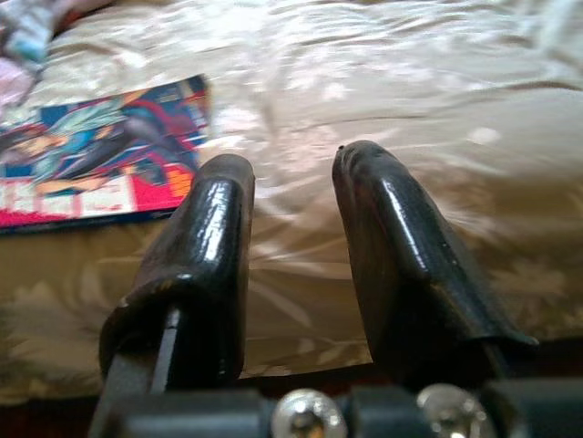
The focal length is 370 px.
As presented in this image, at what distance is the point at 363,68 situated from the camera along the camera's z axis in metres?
0.38

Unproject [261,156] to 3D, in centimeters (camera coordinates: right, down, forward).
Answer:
(-2.5, -5.0, 31.5)

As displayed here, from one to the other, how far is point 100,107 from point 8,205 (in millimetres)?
122

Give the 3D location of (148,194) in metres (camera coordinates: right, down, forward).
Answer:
(-0.111, -0.015, 0.284)

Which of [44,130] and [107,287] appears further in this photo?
[44,130]

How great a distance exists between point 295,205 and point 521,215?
178mm

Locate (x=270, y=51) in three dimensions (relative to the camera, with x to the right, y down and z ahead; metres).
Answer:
(-0.023, -0.185, 0.414)

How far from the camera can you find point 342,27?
0.43m

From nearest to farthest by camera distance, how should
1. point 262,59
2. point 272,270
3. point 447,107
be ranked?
point 272,270 → point 447,107 → point 262,59

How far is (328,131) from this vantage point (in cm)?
32.5

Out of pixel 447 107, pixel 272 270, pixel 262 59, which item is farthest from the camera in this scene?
pixel 262 59

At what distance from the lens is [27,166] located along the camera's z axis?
1.030 ft

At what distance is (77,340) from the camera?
322 mm

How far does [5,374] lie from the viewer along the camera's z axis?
0.36m

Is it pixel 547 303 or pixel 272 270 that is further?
pixel 547 303

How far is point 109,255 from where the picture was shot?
284 millimetres

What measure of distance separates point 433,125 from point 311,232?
0.15m

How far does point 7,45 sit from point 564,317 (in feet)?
2.18

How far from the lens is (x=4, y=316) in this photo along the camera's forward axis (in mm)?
298

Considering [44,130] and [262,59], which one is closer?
[44,130]

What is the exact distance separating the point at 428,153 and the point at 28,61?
0.46m

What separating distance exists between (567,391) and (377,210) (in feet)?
0.13

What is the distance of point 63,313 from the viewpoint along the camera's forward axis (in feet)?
0.97
